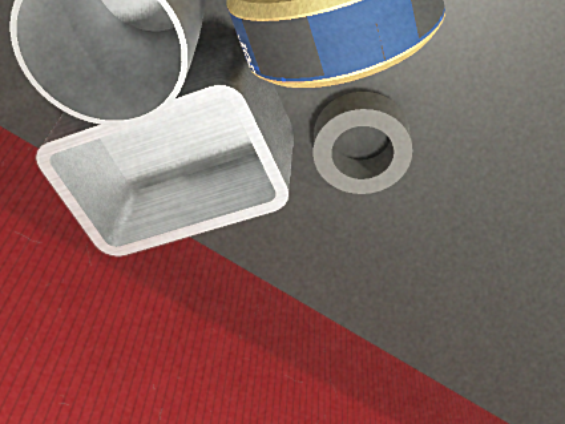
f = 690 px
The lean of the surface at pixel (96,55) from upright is 4 deg.
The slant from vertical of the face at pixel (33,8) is 1 deg.
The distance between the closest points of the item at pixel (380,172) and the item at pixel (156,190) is 1.1 centimeters.
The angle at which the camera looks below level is 53 deg.
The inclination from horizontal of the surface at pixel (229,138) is 0 deg.
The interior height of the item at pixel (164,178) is 5.1 centimeters.
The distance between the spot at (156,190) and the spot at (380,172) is 12.3 centimeters.
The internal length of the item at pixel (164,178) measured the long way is 9.2 centimeters.
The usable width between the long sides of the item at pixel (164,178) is 5.8 centimeters.
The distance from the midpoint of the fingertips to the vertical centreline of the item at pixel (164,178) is 11.8 centimeters.
